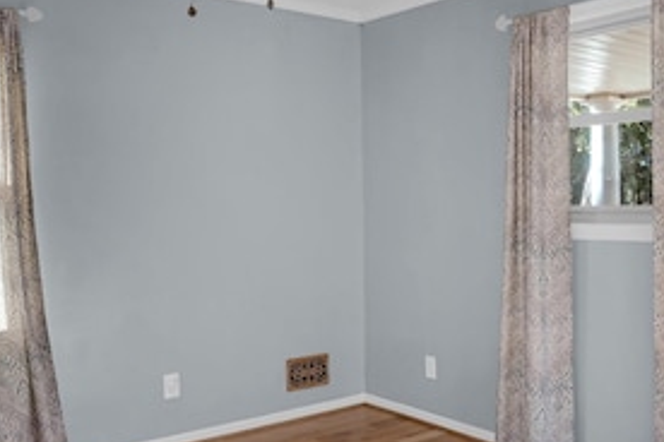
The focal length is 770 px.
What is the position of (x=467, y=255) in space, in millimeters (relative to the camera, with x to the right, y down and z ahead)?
(771, 193, 4239)

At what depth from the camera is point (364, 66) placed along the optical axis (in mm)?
4907

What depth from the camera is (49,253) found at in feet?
12.5

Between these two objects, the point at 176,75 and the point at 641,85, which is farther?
the point at 176,75

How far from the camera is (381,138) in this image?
4786 millimetres

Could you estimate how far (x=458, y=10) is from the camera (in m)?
4.23

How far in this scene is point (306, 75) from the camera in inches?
185

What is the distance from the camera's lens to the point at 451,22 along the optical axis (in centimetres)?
428

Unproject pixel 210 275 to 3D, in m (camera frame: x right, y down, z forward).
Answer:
(-0.66, 0.30, 4.34)

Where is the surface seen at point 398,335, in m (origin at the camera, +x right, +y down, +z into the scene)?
(0.42, 0.70, 4.71)

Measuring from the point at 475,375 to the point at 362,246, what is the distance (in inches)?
46.4

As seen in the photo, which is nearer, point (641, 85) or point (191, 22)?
point (641, 85)

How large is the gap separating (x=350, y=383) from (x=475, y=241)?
133 cm

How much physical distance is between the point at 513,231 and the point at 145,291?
193 cm

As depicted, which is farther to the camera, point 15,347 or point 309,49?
point 309,49

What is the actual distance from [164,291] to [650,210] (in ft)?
8.19

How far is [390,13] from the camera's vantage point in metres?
4.67

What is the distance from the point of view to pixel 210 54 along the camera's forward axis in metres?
4.33

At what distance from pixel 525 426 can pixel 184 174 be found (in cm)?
223

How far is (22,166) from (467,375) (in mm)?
2510

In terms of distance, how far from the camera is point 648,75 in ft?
11.2
